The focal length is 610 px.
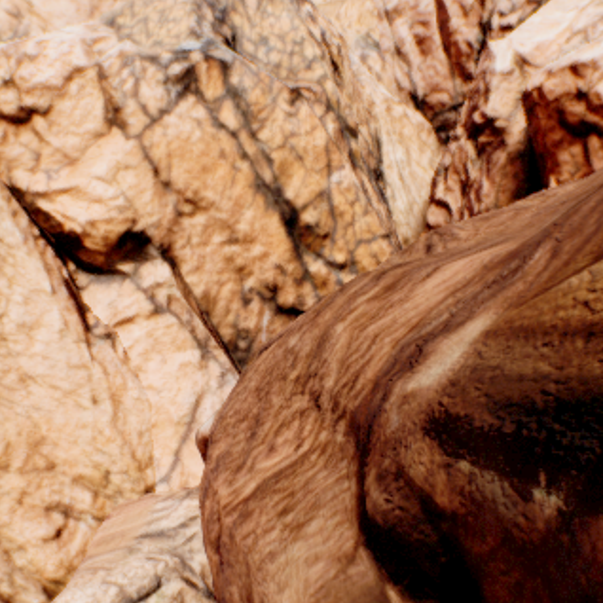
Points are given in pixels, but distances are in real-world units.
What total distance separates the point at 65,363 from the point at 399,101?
30.5 meters

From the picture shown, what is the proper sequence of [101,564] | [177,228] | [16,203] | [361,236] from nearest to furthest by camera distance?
[101,564] → [16,203] → [177,228] → [361,236]

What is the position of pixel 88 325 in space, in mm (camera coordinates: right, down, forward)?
(-8900, 1085, 25067)

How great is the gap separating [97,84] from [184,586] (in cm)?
2085

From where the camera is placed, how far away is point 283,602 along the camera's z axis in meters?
5.38

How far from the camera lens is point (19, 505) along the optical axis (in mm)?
18752

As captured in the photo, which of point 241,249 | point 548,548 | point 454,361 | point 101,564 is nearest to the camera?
point 548,548

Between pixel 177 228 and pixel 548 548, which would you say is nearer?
pixel 548 548

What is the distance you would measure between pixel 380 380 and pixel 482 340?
1.41m

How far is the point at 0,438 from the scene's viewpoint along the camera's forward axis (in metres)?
19.5

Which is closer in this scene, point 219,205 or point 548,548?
point 548,548

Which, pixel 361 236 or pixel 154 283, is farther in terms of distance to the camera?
pixel 361 236

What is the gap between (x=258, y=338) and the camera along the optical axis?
30.3 m

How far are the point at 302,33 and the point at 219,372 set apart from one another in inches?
720

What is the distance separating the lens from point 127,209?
25986 mm

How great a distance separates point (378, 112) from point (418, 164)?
433 centimetres

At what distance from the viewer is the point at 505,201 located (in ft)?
101

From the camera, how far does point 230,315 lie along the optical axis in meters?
29.2

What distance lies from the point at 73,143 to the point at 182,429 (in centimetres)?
1303

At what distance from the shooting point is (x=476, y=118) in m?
32.2

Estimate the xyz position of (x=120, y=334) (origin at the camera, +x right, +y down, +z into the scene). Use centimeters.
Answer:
(-766, 150, 2539)

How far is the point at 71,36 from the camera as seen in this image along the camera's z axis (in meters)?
27.7

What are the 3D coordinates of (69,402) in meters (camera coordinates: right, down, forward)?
(-8.54, 3.79, 21.73)
